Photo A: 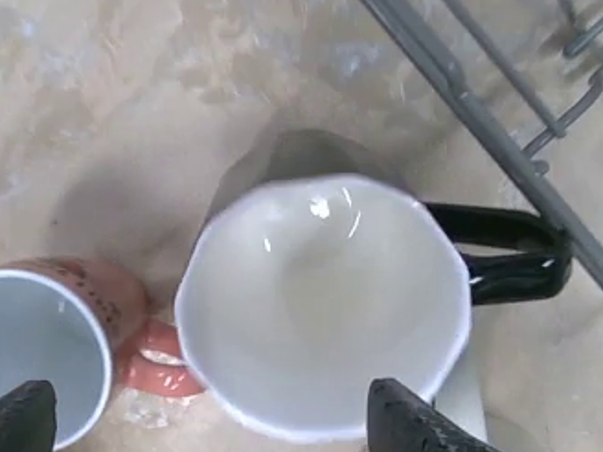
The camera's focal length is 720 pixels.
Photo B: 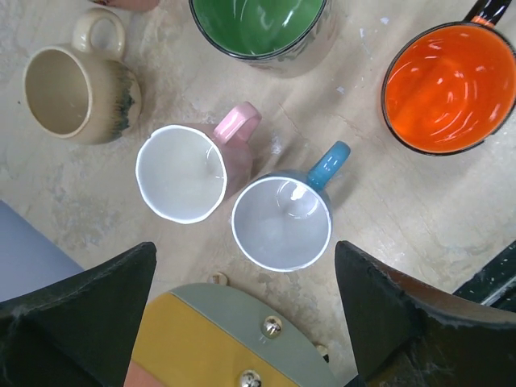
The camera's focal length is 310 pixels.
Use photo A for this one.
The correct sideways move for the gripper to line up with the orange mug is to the left.
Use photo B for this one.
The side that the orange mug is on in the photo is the right.
